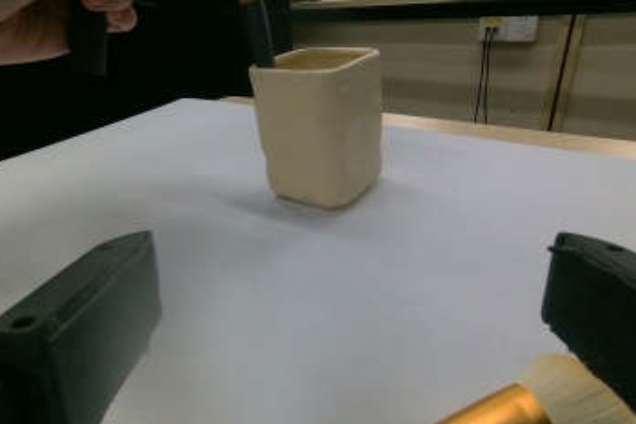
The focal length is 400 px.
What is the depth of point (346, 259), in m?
0.262
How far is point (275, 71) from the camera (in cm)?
27.3
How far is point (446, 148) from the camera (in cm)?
40.0
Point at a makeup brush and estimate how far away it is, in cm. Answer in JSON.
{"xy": [558, 404], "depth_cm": 14.6}
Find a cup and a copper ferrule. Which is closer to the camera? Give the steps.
Cup: pixel (318, 93), depth ≈ 26.3 cm
Copper ferrule: pixel (507, 413), depth ≈ 14.8 cm
Compare the depths: 14.8 < 26.3
Answer: copper ferrule
